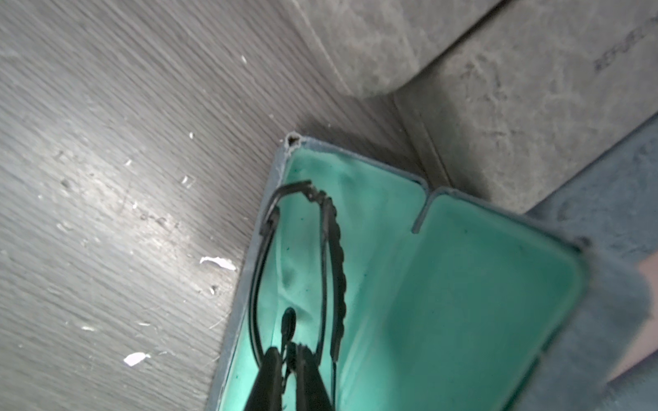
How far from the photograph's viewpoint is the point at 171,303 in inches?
4.62

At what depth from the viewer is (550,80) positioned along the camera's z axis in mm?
96

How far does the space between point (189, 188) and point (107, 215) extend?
3.3 cm

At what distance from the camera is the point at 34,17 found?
3.06 inches

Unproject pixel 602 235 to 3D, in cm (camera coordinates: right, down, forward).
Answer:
(10.7, 1.1, 12.4)

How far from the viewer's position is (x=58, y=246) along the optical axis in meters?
0.098

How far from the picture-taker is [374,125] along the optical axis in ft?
0.394

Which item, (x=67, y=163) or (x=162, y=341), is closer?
(x=67, y=163)

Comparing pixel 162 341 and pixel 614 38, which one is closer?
pixel 614 38

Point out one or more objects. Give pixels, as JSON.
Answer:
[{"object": "glasses case", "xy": [449, 317]}, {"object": "black glasses", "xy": [338, 261]}]

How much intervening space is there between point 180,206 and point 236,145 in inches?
1.30

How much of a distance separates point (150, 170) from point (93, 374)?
0.316 ft

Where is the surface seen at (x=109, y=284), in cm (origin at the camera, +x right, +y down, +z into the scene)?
(-9.3, 3.1, 10.8)

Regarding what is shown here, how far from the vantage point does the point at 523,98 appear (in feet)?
0.312

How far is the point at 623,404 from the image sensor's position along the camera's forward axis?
0.558ft

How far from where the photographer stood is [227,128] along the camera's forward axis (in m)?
0.104
